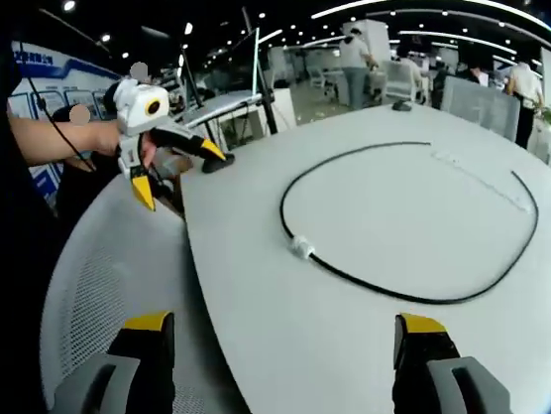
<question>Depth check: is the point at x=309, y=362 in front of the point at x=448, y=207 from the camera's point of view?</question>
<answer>yes</answer>
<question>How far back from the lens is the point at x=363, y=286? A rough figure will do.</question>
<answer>8 inches</answer>
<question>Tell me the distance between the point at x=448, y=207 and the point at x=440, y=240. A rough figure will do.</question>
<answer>3 inches</answer>
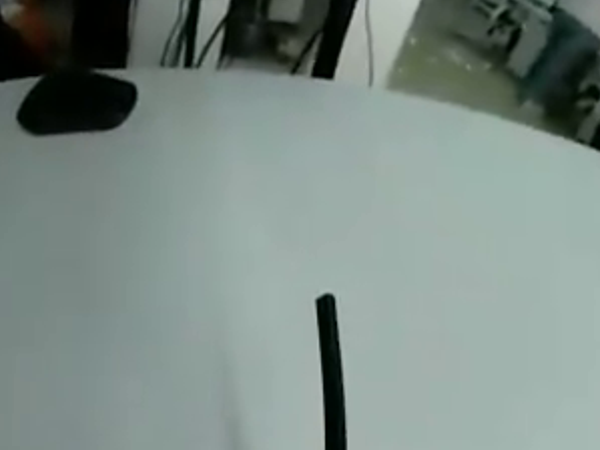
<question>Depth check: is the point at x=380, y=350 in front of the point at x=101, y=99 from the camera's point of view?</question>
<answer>yes</answer>
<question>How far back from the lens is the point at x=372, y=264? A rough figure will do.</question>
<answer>10 inches</answer>
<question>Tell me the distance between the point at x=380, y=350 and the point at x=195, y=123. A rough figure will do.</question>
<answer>9 inches</answer>
